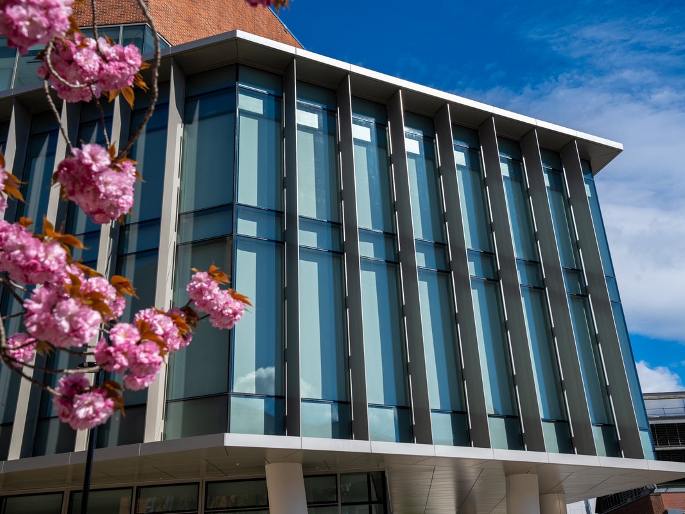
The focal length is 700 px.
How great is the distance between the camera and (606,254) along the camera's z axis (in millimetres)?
24962

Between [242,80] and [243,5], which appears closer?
[242,80]

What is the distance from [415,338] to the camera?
1978cm

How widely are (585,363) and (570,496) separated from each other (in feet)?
27.8

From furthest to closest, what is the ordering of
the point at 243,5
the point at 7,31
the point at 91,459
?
the point at 243,5 → the point at 91,459 → the point at 7,31

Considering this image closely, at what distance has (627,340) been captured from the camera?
2365 centimetres

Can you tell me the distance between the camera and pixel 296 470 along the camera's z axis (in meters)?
18.2

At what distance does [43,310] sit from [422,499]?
76.7 ft

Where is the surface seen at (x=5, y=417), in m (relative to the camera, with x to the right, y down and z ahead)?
(-9.11, 4.33, 18.91)

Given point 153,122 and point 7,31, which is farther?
point 153,122

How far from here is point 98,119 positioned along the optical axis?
2178cm

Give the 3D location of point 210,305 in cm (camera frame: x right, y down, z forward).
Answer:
(-150, 55, 798)

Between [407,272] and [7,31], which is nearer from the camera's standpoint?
[7,31]

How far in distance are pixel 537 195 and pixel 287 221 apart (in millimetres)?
9735

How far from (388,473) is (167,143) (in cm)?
1139

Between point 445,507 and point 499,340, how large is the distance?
10741mm

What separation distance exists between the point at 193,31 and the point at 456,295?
50.5 ft

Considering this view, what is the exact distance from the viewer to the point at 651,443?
873 inches

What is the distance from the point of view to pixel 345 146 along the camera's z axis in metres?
21.3

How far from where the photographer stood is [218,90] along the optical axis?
68.3 ft

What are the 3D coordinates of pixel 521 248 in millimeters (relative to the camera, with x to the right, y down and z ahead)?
(5999, -291, 23392)

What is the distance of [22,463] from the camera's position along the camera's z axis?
17.5 m

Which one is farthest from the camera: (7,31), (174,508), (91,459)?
(174,508)
